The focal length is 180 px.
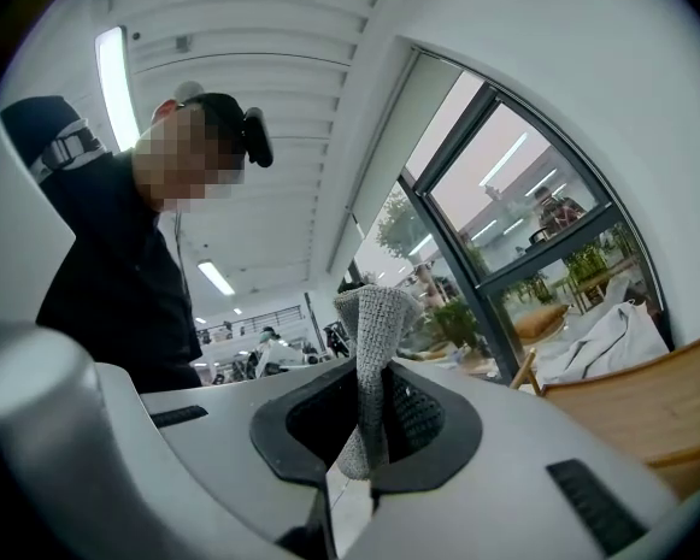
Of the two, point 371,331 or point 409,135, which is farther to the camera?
point 409,135

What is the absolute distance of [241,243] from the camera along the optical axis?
2.558 metres

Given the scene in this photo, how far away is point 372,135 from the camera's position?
1.343 m

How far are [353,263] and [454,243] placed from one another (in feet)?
5.636

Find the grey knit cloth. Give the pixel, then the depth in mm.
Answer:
(369, 359), 88 mm

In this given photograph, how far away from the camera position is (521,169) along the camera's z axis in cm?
56.7

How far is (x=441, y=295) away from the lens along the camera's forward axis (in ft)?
4.417

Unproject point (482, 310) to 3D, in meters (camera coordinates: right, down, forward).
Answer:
(0.791, 0.193, 0.924)

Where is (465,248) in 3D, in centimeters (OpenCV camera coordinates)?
(73.9, -19.7, 101.5)

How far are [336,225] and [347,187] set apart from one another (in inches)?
27.45

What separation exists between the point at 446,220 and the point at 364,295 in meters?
1.250

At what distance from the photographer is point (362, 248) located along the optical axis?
2.293 meters

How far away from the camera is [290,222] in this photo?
2570 millimetres

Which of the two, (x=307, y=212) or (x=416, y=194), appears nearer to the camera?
(x=416, y=194)

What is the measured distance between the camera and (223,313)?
12.582 ft

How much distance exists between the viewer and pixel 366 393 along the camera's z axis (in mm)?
90

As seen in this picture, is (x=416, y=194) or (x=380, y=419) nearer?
(x=380, y=419)

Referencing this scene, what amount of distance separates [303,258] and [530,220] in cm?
348.1
